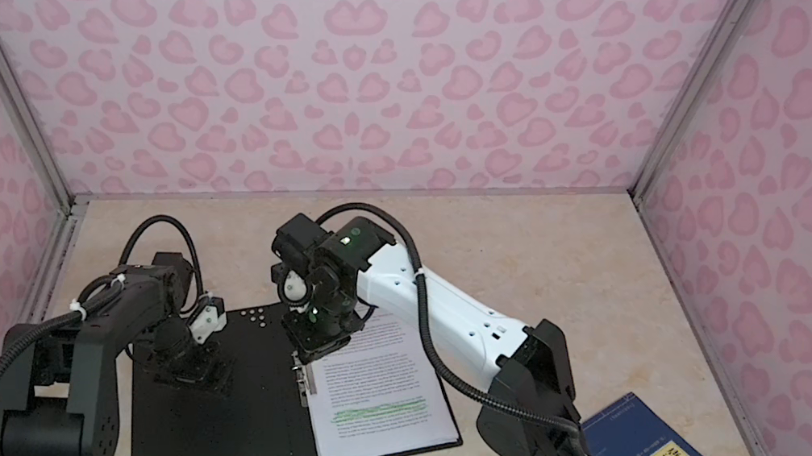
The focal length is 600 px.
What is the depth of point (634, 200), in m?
1.252
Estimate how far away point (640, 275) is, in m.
1.105
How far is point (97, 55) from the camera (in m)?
1.017
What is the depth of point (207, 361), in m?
0.852
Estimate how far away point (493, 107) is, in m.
1.116
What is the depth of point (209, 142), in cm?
115.7
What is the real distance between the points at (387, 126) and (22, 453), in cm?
84.5
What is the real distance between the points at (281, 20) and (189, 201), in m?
0.419
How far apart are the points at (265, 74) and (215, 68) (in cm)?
8.7
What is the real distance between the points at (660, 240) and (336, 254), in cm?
86.9
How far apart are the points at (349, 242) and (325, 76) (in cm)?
49.0
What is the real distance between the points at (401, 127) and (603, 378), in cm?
56.0
